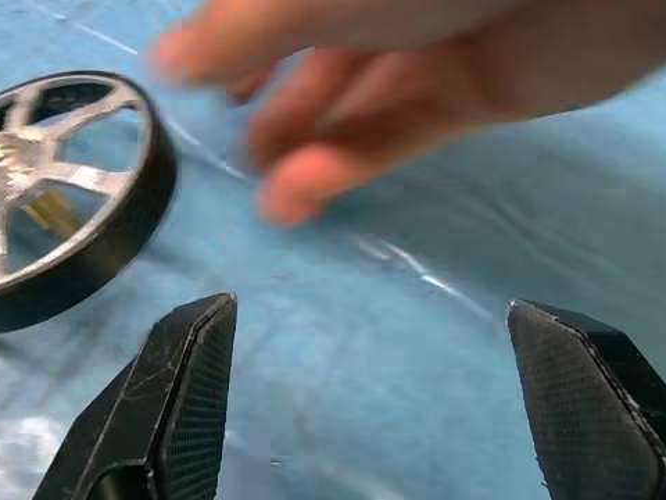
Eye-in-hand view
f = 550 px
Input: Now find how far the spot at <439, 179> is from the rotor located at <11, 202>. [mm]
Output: approx. 136 millimetres
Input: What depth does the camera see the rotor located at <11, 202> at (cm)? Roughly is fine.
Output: approx. 14 centimetres
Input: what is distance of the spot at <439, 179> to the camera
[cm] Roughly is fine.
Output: approx. 20 centimetres
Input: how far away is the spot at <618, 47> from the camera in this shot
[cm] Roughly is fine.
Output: approx. 10 centimetres
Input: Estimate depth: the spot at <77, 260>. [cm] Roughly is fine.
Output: approx. 13 centimetres
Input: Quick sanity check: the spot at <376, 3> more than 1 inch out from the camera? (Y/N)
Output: Y
